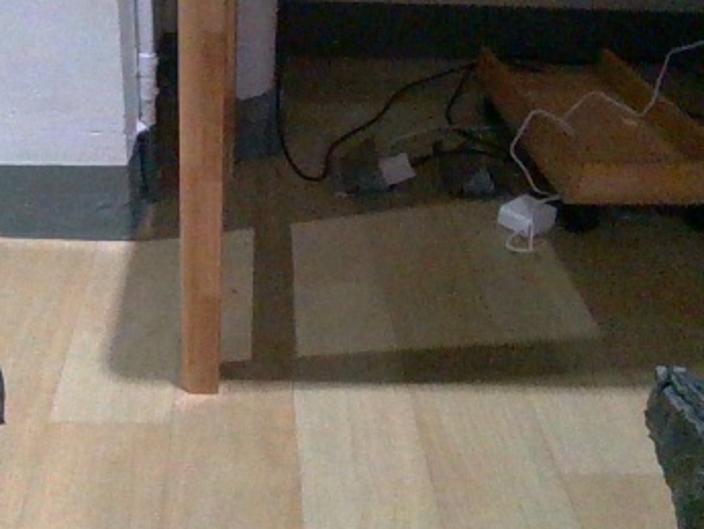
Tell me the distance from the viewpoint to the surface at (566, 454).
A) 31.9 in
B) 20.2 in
A
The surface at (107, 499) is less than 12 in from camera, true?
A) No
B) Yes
A
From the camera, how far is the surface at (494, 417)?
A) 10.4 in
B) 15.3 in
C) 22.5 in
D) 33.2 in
D
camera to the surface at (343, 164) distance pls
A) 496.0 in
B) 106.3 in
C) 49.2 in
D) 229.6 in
C
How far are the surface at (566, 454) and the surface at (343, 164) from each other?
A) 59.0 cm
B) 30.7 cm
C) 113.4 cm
A
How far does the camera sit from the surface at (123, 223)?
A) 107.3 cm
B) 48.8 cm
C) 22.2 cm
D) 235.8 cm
A
